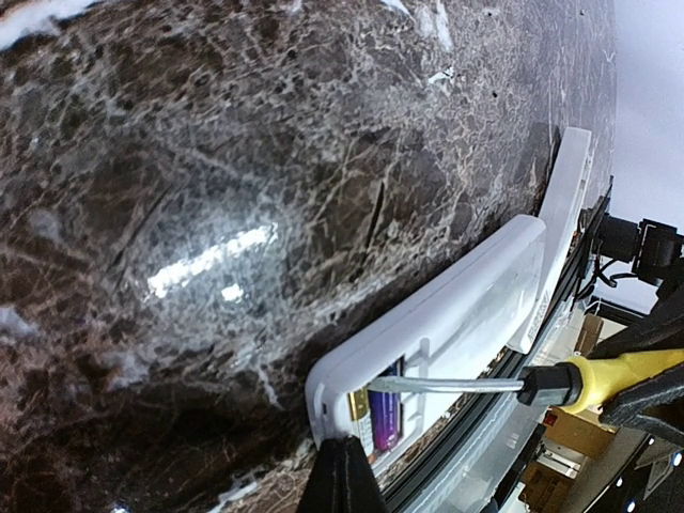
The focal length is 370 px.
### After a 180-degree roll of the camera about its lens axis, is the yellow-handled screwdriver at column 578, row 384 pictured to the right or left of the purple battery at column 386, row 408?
left

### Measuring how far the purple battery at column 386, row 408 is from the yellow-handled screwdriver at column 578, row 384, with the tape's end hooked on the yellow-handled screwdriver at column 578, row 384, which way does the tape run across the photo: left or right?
left

